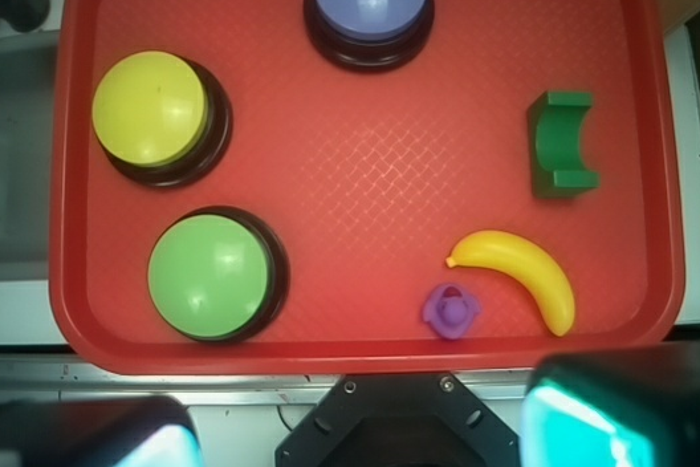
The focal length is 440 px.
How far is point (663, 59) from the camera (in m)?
0.28
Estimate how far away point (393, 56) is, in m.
0.28
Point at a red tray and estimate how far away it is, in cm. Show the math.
Location: (371, 170)
Edges: (55, 156), (674, 156)
Size in the image = 674 - 55 = 619 px
True size: about 40.3 cm
Distance = focal length * true size / size in the image = 440 * 40.3 / 619 = 28.6 cm
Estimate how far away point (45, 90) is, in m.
0.31
